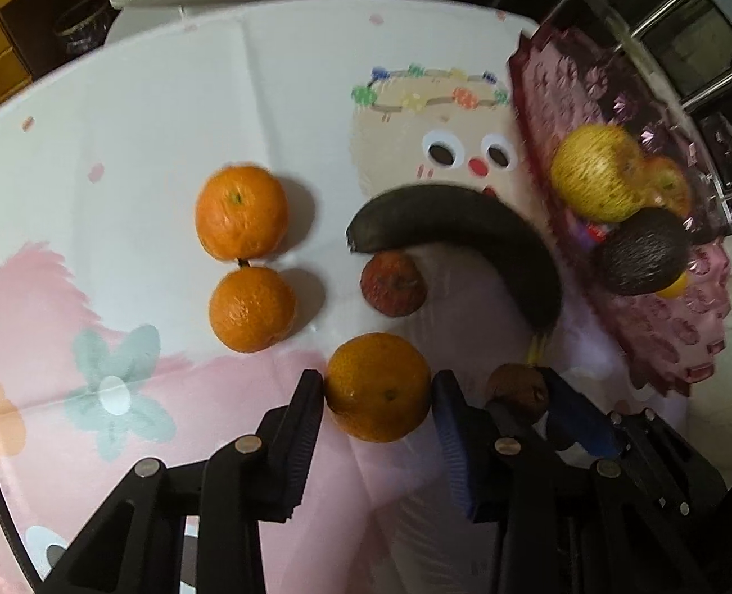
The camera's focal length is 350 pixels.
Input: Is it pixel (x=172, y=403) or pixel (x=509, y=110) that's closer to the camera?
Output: Pixel (x=172, y=403) is nearer.
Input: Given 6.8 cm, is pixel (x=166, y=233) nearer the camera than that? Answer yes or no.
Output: No.
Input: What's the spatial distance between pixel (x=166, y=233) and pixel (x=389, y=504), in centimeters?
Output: About 18.5 cm.
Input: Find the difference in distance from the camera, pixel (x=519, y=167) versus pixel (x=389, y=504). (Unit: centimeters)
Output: That's about 5.3 cm.
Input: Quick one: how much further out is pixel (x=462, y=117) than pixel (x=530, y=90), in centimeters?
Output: 4.6 cm farther.
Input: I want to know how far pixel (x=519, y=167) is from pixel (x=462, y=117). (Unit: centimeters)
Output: I'd say 5.3 cm.
